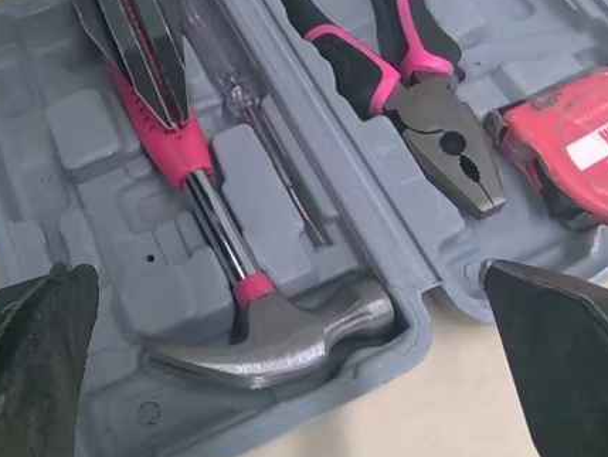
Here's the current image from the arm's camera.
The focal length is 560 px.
Which is nearer to us in this shot, point [574, 317] or point [413, 307]?
point [574, 317]
depth from camera for point [465, 307]
Roughly is fine.
7 inches
Could you work out the distance between point [574, 317] and point [119, 212]? Roughly is fine.
6 inches
What's the depth of point [591, 101] in this frame? Roughly is fine.
8 inches
Depth estimate for point [68, 233], please. Roughly is fine.
7 inches
Judging from the image, how far is point [465, 307] from point [591, 101]? Roughly is fine.
4 inches
Give me the range from the camera to point [295, 392]. Roughly is fine.
7 inches
How far does the camera sit from point [119, 212]? Roughly is fine.
8 inches
